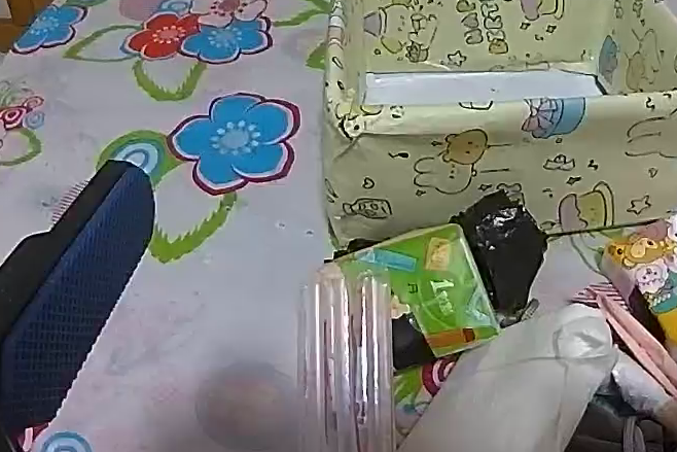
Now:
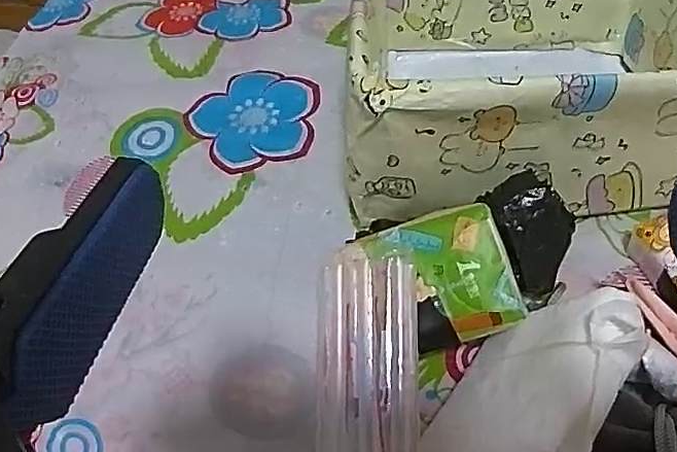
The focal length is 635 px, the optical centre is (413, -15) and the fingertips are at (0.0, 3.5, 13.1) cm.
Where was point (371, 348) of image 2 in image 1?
[347, 364]
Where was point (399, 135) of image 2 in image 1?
[374, 158]
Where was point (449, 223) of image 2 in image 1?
[422, 244]
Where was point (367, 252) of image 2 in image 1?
[344, 272]
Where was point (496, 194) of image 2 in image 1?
[469, 214]
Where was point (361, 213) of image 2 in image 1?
[339, 233]
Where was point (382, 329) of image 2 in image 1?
[358, 346]
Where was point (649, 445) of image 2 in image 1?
out of view
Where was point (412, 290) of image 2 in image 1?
[386, 308]
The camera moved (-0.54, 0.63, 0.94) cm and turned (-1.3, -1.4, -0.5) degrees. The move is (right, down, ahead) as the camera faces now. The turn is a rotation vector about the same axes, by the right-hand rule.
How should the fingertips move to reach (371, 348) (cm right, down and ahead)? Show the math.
Same point in image 1: (347, 364)
Lens distortion: too large to triangulate
Estimated depth ≈ 20.7 cm
Right of the camera ≈ -1.6 cm
Down from the camera ≈ 13.4 cm
From the fingertips = (right, down, depth) - fingertips = (-1.6, 13.4, 20.7) - (0.0, 3.5, 13.1) = (-1.6, 9.9, 7.6) cm
Between the fingers? no
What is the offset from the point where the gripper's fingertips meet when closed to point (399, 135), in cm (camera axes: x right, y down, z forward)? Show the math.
Same point in image 1: (374, 158)
Lens distortion: too large to triangulate
Estimated depth ≈ 26.8 cm
Right of the camera = (x - centre x) · depth / focal length = (399 - 413) · 26.8 / 635 = -0.6 cm
Down from the camera = (y - centre y) · depth / focal length = (135 - (-15)) · 26.8 / 635 = 6.3 cm
From the fingertips = (right, down, depth) - fingertips = (-0.6, 6.3, 26.8) - (0.0, 3.5, 13.1) = (-0.6, 2.8, 13.7) cm
Between the fingers? no
